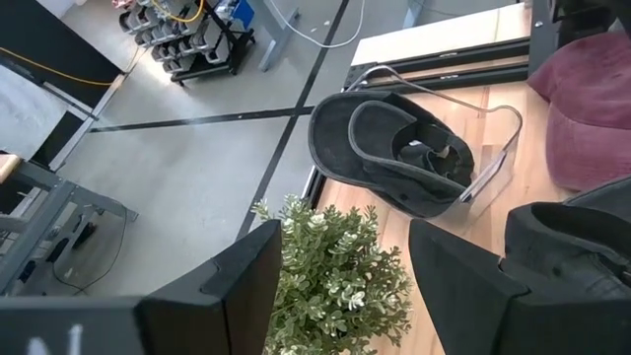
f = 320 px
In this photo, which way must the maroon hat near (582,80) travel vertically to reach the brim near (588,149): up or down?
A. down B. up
A. down
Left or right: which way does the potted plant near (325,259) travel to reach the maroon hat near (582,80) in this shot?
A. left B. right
B. right
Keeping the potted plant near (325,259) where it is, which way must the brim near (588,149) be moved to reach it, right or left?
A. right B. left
B. left
